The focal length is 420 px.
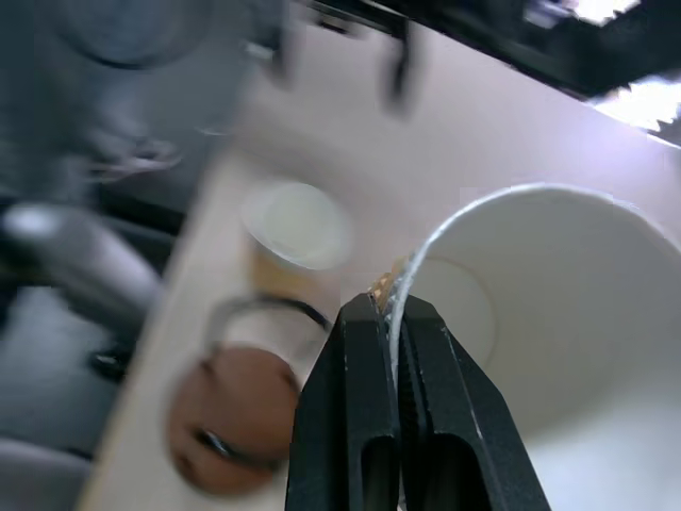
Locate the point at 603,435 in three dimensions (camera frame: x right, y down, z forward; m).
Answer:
(0.073, 0.049, 0.112)

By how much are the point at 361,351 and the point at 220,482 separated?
275 mm

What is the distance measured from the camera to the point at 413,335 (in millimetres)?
72

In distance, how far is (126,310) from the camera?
0.57 meters

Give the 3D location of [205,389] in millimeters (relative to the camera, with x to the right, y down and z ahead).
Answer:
(-96, 100, 313)

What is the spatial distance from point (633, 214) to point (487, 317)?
7.1 centimetres

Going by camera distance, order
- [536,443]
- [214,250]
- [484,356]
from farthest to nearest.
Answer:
[214,250] > [484,356] > [536,443]

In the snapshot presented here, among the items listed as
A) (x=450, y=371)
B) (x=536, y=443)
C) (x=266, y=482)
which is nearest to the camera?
(x=450, y=371)

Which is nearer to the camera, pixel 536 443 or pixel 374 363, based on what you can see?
pixel 374 363

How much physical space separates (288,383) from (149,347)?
111 mm

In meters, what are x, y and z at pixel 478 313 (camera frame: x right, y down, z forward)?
(0.050, 0.020, 0.146)

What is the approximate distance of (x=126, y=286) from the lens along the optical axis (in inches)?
21.60

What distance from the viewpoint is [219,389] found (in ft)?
1.04

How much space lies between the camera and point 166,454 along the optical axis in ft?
0.95

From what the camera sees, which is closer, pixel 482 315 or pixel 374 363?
pixel 374 363

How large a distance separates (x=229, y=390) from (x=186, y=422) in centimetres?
3.7

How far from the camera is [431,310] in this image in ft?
0.26

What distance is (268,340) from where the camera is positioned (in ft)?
1.16

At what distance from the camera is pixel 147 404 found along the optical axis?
299mm

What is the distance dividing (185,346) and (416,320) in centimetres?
29.1

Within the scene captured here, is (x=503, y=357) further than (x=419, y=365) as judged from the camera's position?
Yes

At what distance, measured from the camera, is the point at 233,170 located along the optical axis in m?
0.42

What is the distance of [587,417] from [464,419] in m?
0.08
